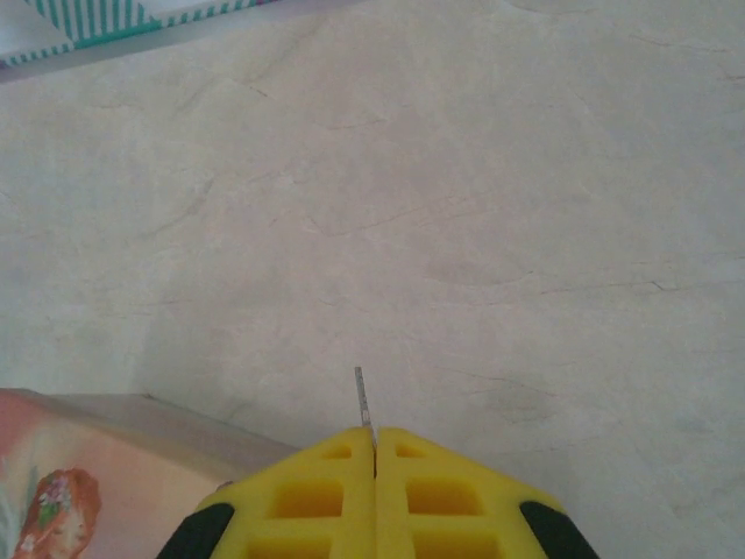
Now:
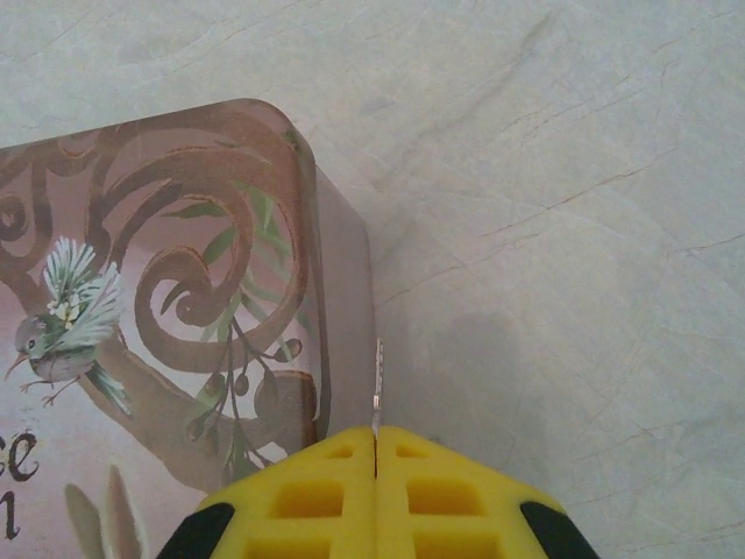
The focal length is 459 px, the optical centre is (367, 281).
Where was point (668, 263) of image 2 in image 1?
out of view
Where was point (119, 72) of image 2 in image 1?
[423, 283]
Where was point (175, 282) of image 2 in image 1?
out of view
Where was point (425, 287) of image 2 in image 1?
out of view
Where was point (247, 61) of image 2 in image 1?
[558, 324]
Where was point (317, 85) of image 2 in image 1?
[629, 379]
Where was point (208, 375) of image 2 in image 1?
out of view
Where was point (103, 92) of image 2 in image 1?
[403, 296]
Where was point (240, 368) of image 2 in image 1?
out of view
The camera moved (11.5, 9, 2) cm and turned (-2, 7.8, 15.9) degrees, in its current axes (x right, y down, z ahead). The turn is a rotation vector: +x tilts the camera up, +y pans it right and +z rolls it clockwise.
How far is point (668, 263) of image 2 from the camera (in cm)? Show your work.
Match in image 1: out of view, so can't triangulate
Depth ~ 15.6 cm
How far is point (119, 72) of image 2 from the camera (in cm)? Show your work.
Match in image 1: (423, 283)
Lens distortion: small
With the camera's turn undone = (423, 283) rotated by (2, -7.8, -15.9) degrees = (357, 260)
Shift in x = 357 - 119 = 238 px
Pixels from centre = 357 - 367 = -10 px
Depth = (focal length * move right - pixels from centre * move ahead) / shift = (459 * 11.5 - (-10) * 2) / 238 = (5278.5 - (-20)) / 238 = 5298.5 / 238 = 22.3 cm
